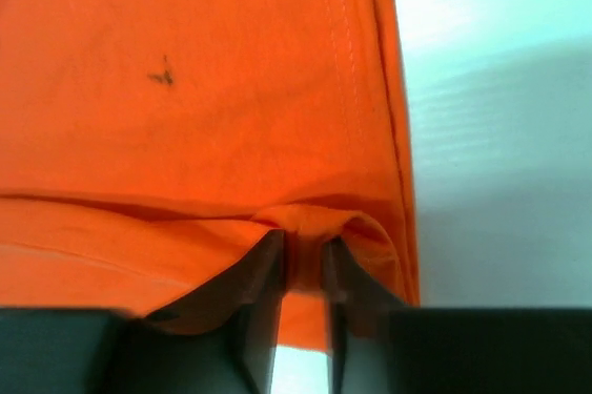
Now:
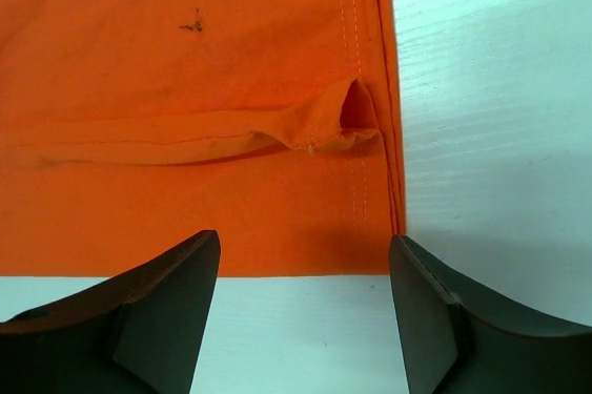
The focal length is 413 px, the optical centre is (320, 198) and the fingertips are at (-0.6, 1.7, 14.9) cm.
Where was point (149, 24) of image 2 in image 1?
[114, 71]
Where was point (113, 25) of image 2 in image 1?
[74, 70]
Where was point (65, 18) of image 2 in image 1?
[23, 60]
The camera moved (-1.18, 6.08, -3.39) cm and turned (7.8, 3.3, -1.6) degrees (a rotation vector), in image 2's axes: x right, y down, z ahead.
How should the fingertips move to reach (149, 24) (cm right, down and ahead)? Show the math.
In image 1: (114, 71)
Lens distortion: small
Corrected for the turn = (114, 71) rotated by (-7.8, -3.3, 1.6) degrees = (94, 122)
Parallax in y = 122 - 24 = 98 px
Pixels from centre = 122 - 198 = -76 px
Depth = (focal length × move down - pixels from centre × move ahead) / parallax = (413 × 6.08 - (-76) × (-3.39)) / 98 = (2511.04 - 257.64) / 98 = 2253.4 / 98 = 23.0 cm
Right of the camera = (x - centre x) × depth / focal length = (149 - 320) × 23.0 / 413 = -9.5 cm
Down from the camera = (y - centre y) × depth / focal length = (24 - 198) × 23.0 / 413 = -9.7 cm
Offset = (right, down, depth) - fingertips = (-9.5, -9.7, 23.0) - (-0.6, 1.7, 14.9) = (-8.9, -11.4, 8.1) cm
Is that point where the fingertips would close? no
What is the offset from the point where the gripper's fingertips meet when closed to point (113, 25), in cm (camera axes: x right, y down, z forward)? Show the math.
In image 1: (74, 70)
Lens distortion: small
Corrected for the turn = (74, 70) rotated by (-7.8, -3.3, 1.6) degrees = (53, 119)
Parallax in y = 119 - 25 = 94 px
Pixels from centre = 119 - 198 = -79 px
Depth = (focal length × move down - pixels from centre × move ahead) / parallax = (413 × 6.08 - (-79) × (-3.39)) / 94 = (2511.04 - 267.81) / 94 = 2243.23 / 94 = 23.9 cm
Right of the camera ≈ -12.2 cm
Down from the camera ≈ -10.1 cm
Offset = (right, down, depth) - fingertips = (-12.2, -10.1, 23.9) - (-0.6, 1.7, 14.9) = (-11.6, -11.8, 9.0) cm
Is that point where the fingertips would close? no
